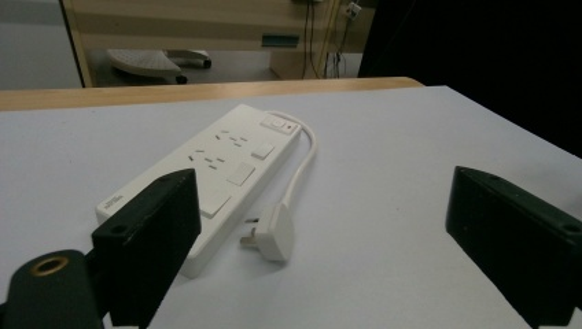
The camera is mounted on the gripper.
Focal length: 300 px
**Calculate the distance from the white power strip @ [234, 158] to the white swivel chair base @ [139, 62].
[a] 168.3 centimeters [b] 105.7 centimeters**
[a] 168.3 centimeters

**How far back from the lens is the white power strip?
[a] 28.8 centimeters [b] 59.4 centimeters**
[a] 28.8 centimeters

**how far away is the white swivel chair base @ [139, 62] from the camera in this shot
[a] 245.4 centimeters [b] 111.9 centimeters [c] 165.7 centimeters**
[c] 165.7 centimeters

